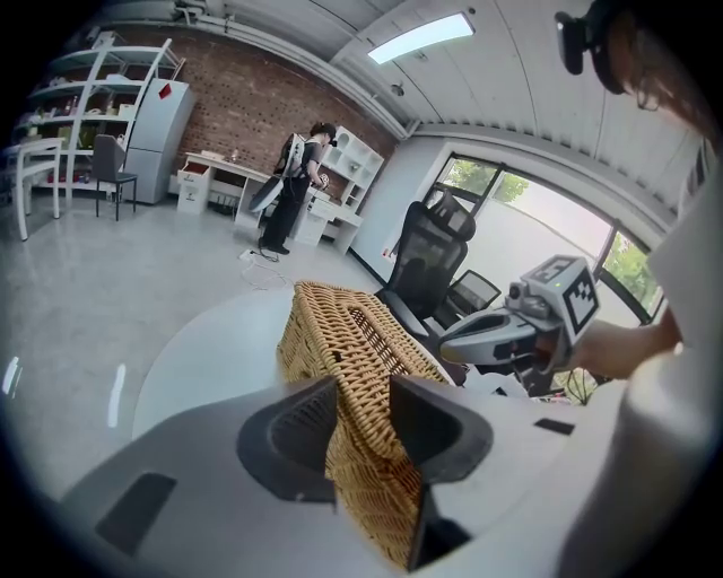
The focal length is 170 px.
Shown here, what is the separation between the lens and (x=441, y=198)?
28.70 inches

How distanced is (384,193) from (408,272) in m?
2.718

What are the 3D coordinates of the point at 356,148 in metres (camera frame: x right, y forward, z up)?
(-0.111, 2.314, 2.348)

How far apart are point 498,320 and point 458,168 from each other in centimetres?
321.9

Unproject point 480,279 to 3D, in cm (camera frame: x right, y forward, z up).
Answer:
(130.6, 168.2, 13.5)

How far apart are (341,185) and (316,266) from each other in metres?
1.779

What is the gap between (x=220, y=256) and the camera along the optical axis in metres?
1.286

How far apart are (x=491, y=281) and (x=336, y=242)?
9.084ft

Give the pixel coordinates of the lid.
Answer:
(338, 338)

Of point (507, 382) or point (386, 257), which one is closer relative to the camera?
point (507, 382)

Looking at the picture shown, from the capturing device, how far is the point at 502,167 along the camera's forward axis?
1.679 metres

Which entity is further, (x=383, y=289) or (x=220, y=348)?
(x=383, y=289)

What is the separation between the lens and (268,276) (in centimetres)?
145.3

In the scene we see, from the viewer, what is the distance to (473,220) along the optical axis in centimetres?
83.4

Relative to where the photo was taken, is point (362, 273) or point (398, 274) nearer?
point (398, 274)

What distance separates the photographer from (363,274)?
2.750m

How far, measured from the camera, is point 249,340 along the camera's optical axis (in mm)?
195

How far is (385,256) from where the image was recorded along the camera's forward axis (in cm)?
284.0
